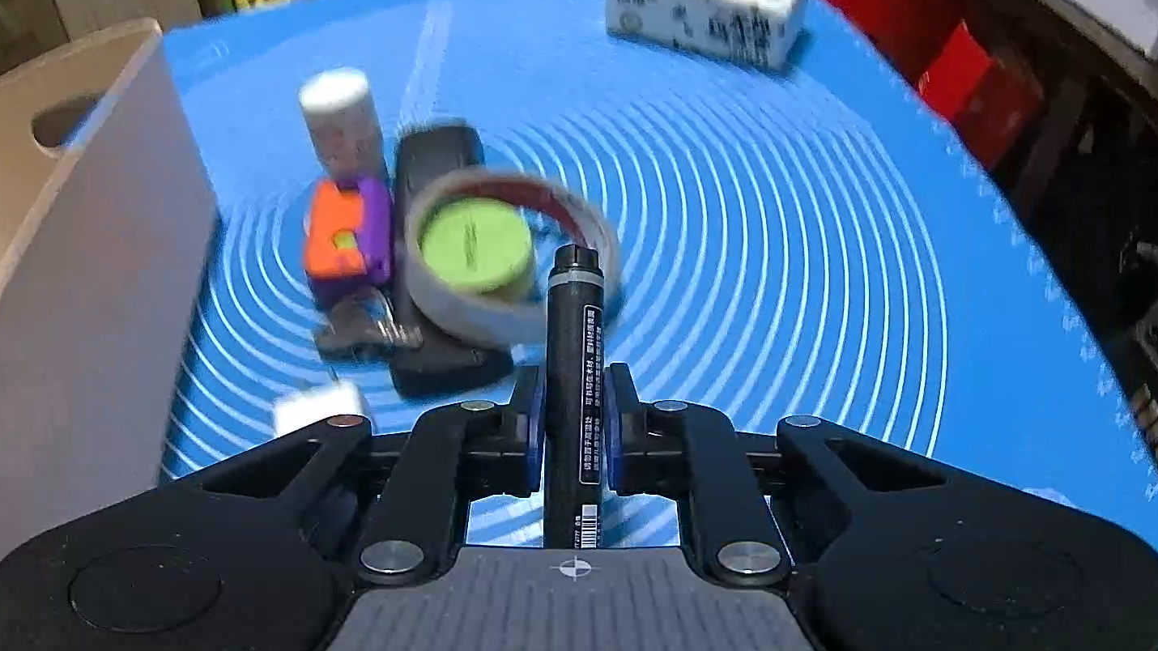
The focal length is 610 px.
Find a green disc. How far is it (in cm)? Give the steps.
Position in the image: (468, 244)
Opposite edges: (421, 234), (533, 256)
Size in pixels = √((533 − 421)² + (256 − 234)²) = 114 px
True size ≈ 4.7 cm
Distance = focal length × true size ÷ size in pixels = 610 × 4.7 ÷ 114 = 25.1 cm
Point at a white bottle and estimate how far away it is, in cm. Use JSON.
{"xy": [338, 120], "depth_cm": 28.1}
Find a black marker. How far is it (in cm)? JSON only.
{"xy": [573, 363], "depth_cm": 12.8}
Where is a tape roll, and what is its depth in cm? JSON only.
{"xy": [512, 312], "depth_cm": 22.3}
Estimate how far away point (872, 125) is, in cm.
34.7
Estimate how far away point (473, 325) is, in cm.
22.5
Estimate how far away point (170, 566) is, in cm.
4.7
